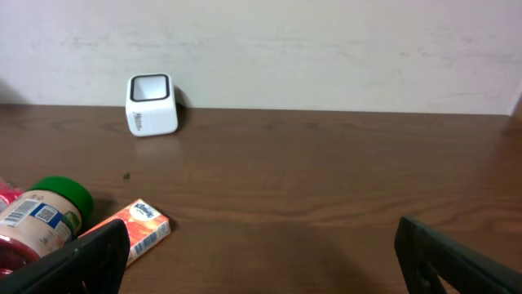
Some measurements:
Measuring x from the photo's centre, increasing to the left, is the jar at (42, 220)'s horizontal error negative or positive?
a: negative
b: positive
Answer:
b
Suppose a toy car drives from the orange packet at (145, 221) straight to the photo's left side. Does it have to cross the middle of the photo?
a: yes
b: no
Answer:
b
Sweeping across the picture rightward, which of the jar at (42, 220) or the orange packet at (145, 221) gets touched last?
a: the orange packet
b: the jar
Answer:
a
